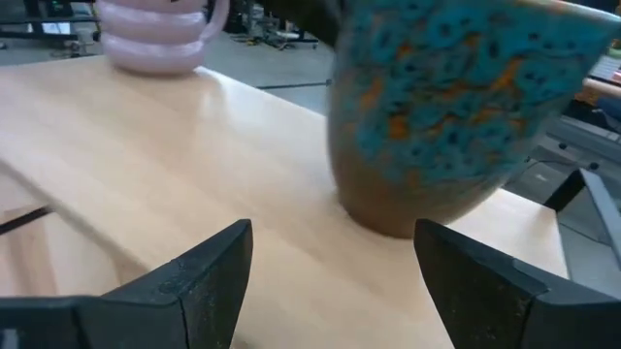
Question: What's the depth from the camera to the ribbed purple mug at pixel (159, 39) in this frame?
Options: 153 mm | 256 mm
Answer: 256 mm

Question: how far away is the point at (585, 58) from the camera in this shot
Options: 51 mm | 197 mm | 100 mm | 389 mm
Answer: 100 mm

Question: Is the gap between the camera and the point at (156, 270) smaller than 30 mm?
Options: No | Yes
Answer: No

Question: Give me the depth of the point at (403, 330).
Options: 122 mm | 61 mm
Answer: 122 mm

